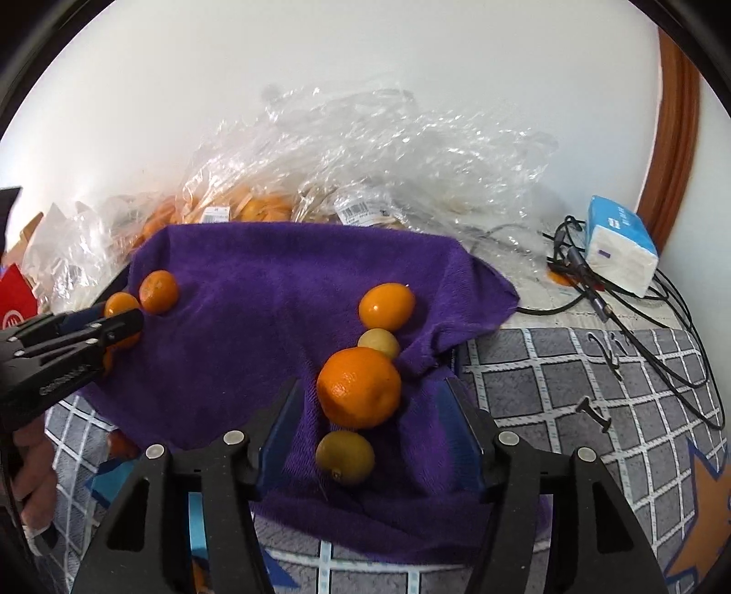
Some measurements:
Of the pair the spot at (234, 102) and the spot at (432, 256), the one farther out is the spot at (234, 102).
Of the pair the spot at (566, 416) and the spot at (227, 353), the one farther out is the spot at (227, 353).
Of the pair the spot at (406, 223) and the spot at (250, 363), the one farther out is the spot at (406, 223).
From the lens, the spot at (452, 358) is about 14.1 centimeters away.
